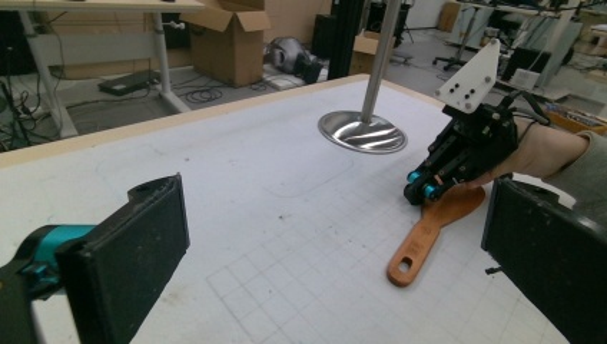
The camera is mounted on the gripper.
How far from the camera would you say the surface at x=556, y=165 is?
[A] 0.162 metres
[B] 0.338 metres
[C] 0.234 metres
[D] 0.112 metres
[B]
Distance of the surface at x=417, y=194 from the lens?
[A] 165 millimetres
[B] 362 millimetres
[B]
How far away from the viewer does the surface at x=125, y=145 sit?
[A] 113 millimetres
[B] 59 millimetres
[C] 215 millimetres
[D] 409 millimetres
[D]
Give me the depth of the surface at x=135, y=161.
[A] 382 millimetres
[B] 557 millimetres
[A]
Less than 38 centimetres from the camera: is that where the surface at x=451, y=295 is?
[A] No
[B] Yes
[B]
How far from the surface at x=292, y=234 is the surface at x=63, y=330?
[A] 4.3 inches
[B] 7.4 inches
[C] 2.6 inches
[B]
